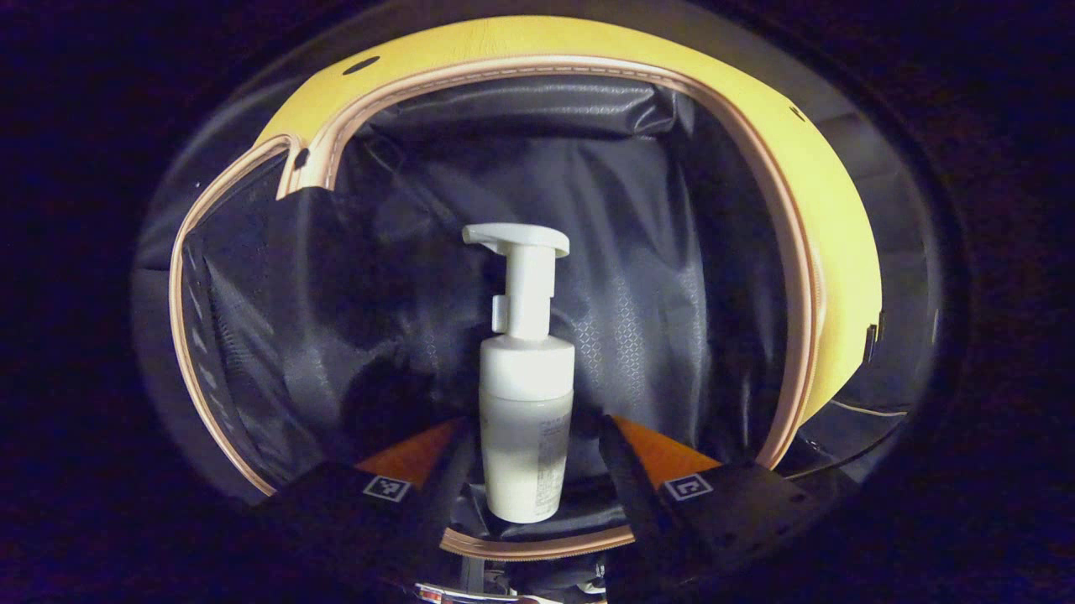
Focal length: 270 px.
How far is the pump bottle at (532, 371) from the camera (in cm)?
11.1
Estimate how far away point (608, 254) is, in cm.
14.6
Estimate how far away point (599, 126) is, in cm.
13.4
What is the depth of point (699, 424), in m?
0.147
